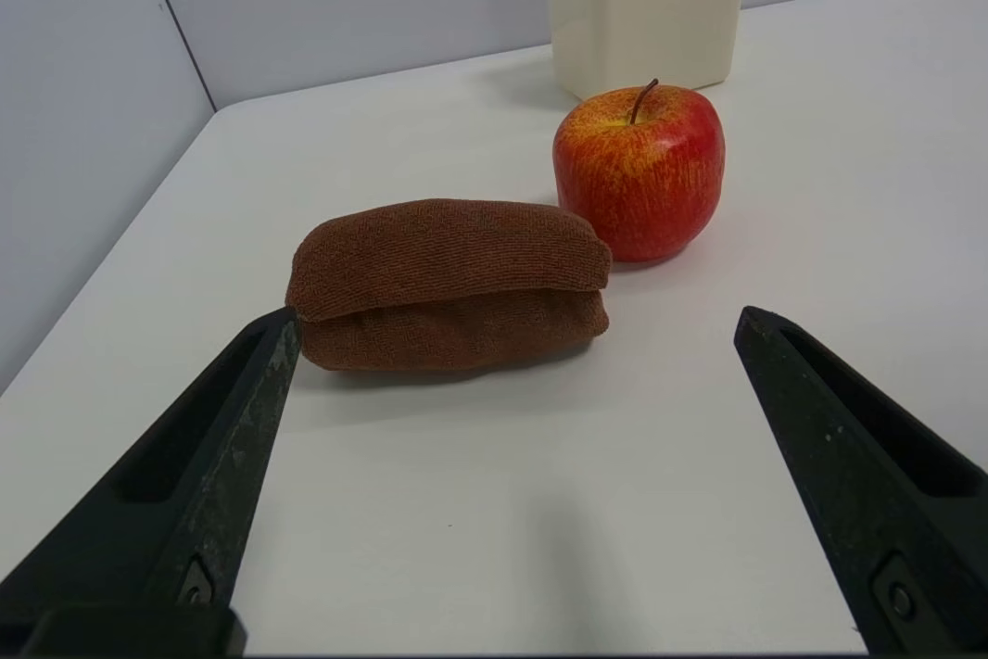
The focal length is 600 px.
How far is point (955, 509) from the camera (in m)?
0.07
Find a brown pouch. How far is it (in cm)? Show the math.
Position in the image: (442, 284)
Edge pixels: (289, 285), (604, 285)
Apparent size = 604 - 289 = 315 px
True size ≈ 11.7 cm
Depth = focal length · true size / apparent size = 600 · 11.7 / 315 = 22.3 cm
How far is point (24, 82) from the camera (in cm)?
35.7
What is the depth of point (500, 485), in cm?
21.5
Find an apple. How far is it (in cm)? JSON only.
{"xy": [639, 135], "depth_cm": 25.0}
